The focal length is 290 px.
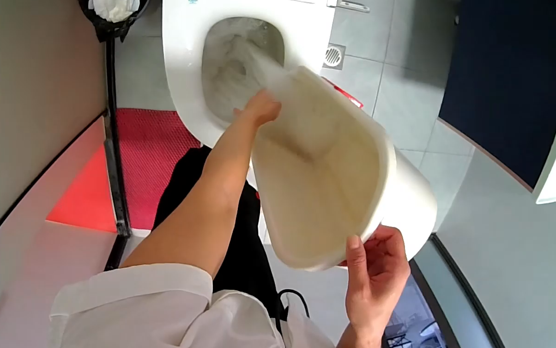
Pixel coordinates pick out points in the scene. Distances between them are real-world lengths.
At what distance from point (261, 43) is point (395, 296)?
69.5cm

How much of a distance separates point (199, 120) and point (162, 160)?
1.985ft

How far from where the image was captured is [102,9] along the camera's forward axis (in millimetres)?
621

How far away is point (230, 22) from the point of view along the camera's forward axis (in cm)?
66.9

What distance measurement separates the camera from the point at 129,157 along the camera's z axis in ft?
3.760

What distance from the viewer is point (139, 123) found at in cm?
107.6

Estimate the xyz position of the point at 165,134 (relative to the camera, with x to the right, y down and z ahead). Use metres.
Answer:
(-0.475, -0.167, 1.137)

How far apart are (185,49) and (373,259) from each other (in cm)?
59.2

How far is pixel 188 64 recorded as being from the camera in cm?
63.0

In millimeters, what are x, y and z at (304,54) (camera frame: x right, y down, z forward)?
(73, -298, 673)

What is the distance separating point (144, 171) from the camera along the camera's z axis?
120.4 cm

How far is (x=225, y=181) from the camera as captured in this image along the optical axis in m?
0.338

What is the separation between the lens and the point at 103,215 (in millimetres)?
1185

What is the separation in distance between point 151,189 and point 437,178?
5.177ft

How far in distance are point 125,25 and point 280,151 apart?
0.553m

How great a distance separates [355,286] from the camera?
0.261 metres

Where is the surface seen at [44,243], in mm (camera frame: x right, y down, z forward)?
(-644, 213, 587)
